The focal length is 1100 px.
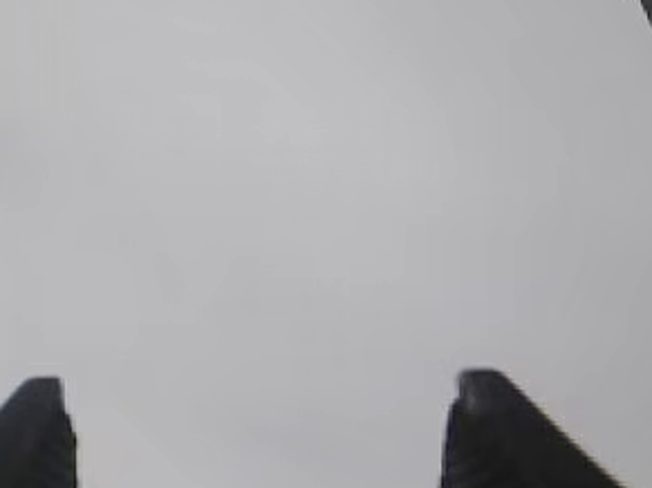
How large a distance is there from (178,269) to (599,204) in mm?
175

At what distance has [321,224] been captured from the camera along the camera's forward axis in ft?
1.49

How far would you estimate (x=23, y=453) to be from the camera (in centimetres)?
9.7

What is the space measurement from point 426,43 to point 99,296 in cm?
17.4

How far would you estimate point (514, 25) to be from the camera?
0.47 m

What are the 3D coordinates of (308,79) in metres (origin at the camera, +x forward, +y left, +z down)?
(0.462, 0.008, -0.070)

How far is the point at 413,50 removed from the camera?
466mm

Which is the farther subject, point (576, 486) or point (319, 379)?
point (319, 379)

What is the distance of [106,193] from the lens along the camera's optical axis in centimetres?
45.2

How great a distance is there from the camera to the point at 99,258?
1.472ft

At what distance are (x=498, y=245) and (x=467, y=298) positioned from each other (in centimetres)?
2.6

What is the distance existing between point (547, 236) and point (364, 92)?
0.315 ft

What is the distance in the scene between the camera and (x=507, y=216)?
0.46m

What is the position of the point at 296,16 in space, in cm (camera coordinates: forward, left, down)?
(46.6, 1.2, -9.8)

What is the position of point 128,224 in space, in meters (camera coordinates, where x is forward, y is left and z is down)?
(0.451, 0.082, -0.008)

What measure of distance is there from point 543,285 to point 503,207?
36 millimetres

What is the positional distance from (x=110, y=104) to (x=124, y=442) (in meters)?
0.14

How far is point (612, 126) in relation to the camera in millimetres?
465

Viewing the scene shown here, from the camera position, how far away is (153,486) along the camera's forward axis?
0.44m

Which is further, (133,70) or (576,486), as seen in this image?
(133,70)

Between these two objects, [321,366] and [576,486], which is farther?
[321,366]
